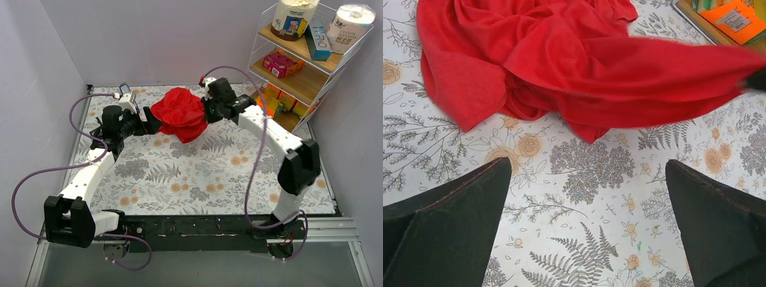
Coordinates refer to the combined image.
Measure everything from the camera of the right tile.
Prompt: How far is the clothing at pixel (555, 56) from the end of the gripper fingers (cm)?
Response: I'd put it at 20.0 centimetres.

